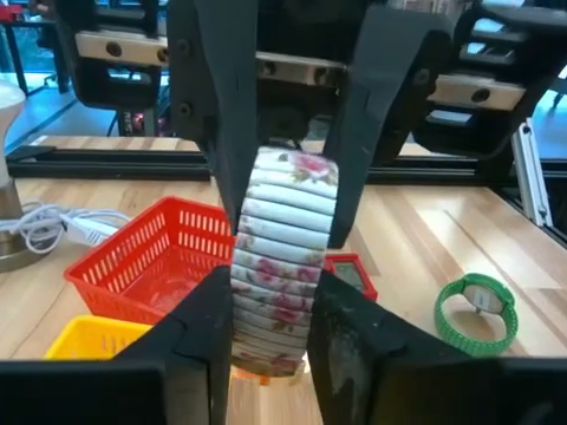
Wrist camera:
To tow the yellow basket near <96, 337> toward the nearer side edge of the picture, do you pull it left? Yes
Assuming x increases rightward, does the yellow basket near <96, 337> have a smaller x-coordinate than the image's centre pixel? Yes
